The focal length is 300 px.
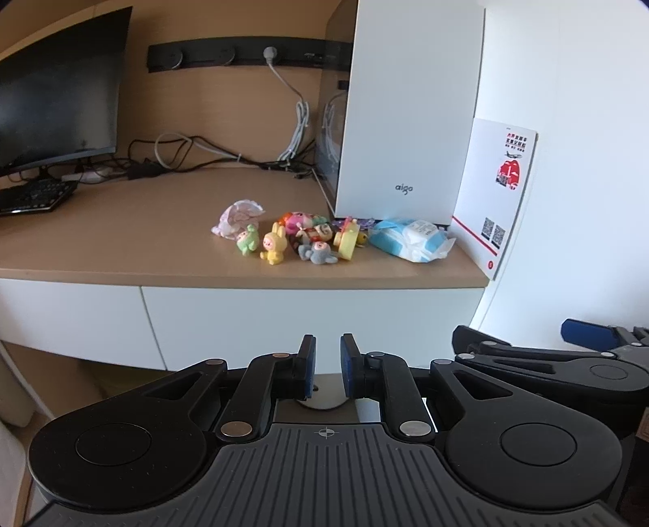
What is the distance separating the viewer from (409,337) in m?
0.399

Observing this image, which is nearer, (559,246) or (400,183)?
(559,246)

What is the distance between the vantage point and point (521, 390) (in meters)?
0.069

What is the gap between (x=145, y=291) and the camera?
322 mm

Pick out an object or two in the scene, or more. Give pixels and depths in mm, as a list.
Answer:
- black socket strip (243,52): 540 mm

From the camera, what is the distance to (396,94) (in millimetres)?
336

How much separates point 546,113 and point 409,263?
0.842 feet

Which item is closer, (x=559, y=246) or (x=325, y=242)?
(x=559, y=246)

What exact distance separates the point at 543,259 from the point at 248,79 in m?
0.700

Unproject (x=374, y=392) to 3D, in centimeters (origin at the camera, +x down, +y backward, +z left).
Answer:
(4.0, -9.8, -1.7)

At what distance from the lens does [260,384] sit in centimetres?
8.1

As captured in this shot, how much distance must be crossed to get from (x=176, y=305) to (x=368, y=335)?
0.248 meters

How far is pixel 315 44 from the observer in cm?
54.6

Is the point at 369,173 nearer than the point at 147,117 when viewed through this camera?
Yes

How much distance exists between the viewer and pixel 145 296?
1.064 ft

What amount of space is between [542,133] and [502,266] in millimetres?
173

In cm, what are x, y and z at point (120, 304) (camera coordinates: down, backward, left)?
(3.7, -32.7, 26.9)

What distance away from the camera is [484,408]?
2.52 inches
